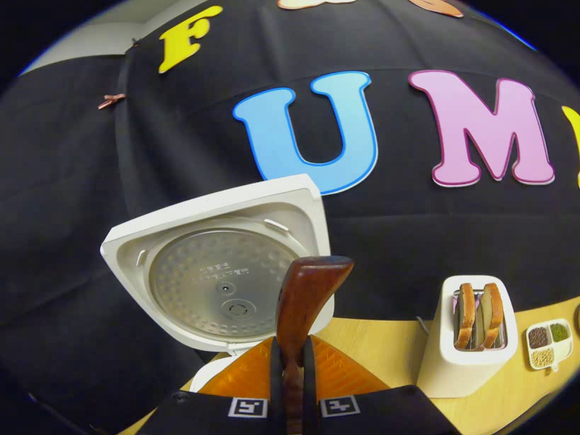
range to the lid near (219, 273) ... 21.9 cm
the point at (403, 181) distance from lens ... 45.5 cm
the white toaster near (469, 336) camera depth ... 18.8 cm
